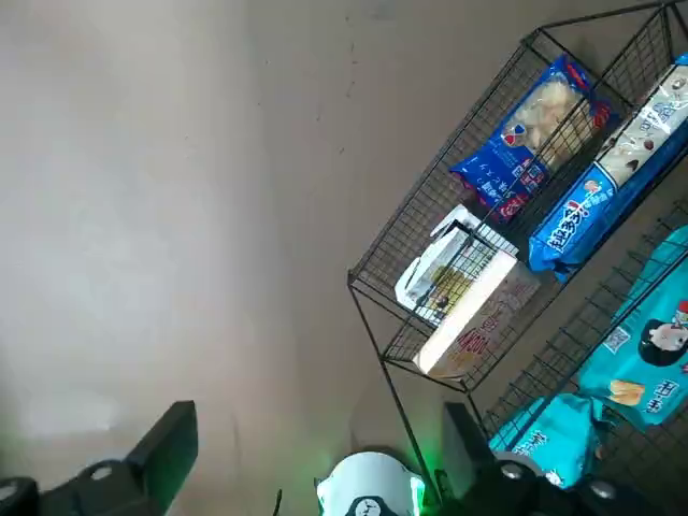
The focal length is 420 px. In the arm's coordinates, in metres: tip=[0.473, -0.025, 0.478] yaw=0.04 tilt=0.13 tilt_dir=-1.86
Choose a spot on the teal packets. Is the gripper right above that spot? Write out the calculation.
Teal packets: at (644, 356)
Spot straight below the gripper: (353, 222)
Error right in the image ~ 0.179 m
Error up in the image ~ -0.024 m
Image right, in the arm's axes = (cos(yaw), sin(yaw)) = (cos(0.04), sin(0.04)) = (0.999, 0.040)
Image up, in the arm's axes = (-sin(yaw), cos(yaw)) = (-0.040, 0.999)
Move = error right * image right + error up * image up = 0.179 * (0.999, 0.040) + (-0.024) * (-0.040, 0.999) = (0.180, -0.017) m
New position = tip + move = (0.473, -0.025) + (0.180, -0.017) = (0.653, -0.042) m
Length of the move = sqrt(0.180**2 + (-0.017)**2) = 0.181 m
Lined up (within 0.02 m)? 0.181 >= 0.02, so no
